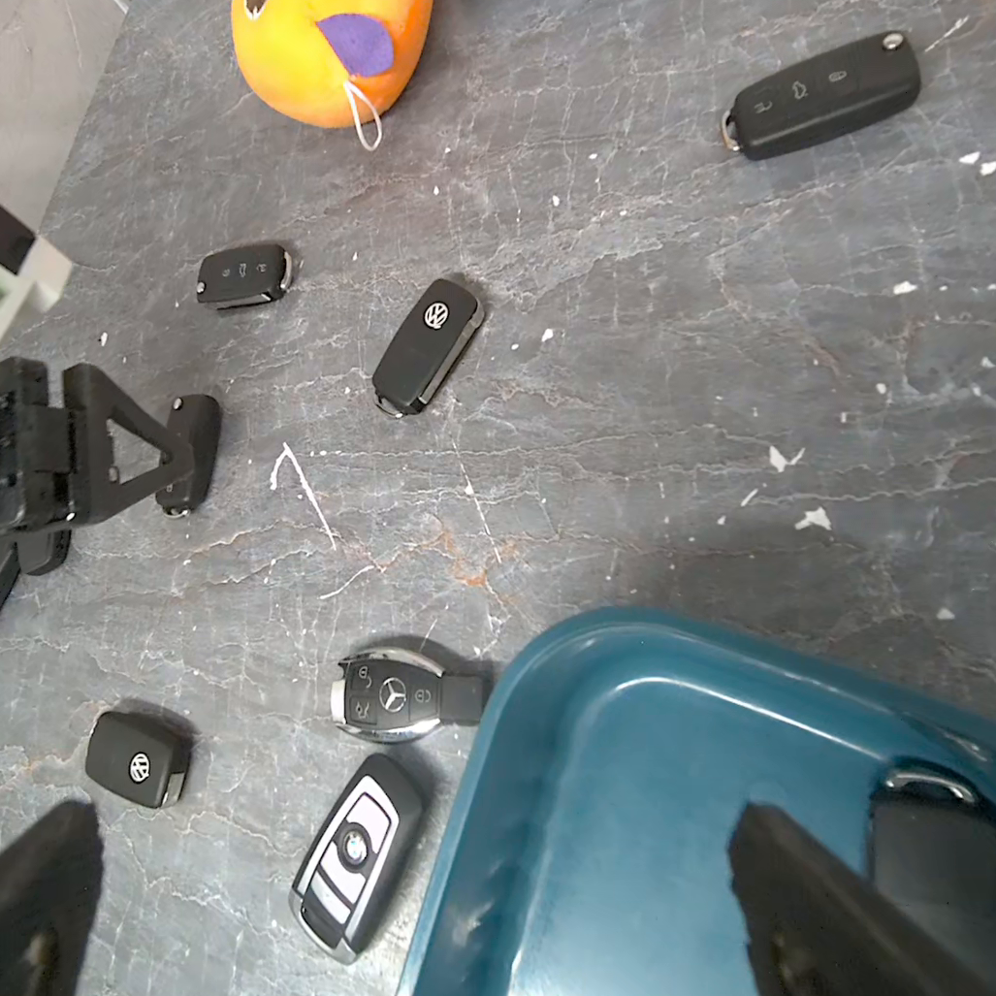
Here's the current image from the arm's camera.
**Question:** need width of the black car key @ <844, 88>
1: 34 mm
2: 71 mm
**Answer:** 1: 34 mm

**Question:** What depth would a depth sensor at the camera report for the black car key @ <844, 88>?
1: 451 mm
2: 259 mm
**Answer:** 2: 259 mm

